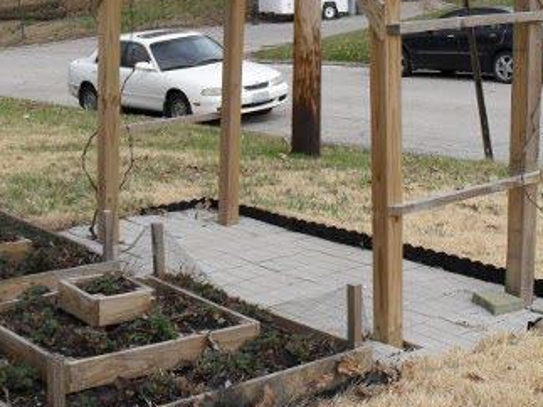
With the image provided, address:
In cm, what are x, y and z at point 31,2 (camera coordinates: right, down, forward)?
(-969, -810, 4520)

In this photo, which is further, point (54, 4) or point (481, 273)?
point (54, 4)

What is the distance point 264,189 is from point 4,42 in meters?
30.2

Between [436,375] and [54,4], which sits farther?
[54,4]

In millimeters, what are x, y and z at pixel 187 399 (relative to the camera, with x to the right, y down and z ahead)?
(-365, 850, 4970)

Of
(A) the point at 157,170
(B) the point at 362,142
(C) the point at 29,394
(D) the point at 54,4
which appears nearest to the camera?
(C) the point at 29,394

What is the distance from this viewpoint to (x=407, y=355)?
5.88 meters

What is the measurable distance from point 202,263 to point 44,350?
2.51m

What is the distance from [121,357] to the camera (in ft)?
17.2

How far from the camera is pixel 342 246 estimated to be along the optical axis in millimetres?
8258

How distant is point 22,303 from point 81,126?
32.2ft

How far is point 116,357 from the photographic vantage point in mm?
5212

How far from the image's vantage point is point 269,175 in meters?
11.3

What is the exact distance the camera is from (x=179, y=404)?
4.92 metres

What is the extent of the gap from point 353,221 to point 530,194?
2624 mm

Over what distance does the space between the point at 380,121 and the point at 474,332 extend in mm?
1344

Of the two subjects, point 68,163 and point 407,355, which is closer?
point 407,355

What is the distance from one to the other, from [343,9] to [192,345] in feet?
116

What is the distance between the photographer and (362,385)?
17.5ft

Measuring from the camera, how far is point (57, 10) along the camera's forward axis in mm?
42356

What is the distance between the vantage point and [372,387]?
534cm

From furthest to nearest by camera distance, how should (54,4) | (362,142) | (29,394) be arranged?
(54,4) > (362,142) > (29,394)

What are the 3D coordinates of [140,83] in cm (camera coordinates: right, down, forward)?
(-214, -196, 1835)
